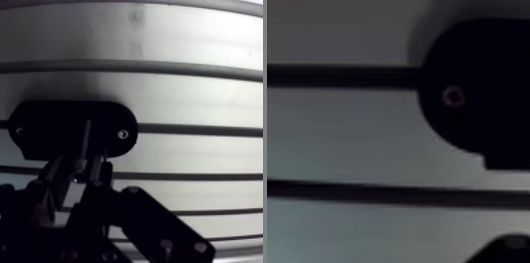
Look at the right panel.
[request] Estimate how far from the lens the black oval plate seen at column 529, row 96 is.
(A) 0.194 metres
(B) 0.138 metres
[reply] (A)
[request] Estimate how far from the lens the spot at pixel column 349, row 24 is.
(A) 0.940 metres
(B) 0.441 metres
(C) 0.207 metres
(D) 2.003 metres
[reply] (C)
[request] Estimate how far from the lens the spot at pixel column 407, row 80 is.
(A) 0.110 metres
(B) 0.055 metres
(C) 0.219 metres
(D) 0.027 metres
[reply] (C)
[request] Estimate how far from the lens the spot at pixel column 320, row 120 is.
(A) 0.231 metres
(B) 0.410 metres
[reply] (A)
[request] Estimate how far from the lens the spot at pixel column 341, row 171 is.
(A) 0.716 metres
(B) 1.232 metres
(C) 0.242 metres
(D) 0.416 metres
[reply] (C)
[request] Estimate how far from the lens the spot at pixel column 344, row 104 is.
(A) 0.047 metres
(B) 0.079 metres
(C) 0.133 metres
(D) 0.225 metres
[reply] (D)
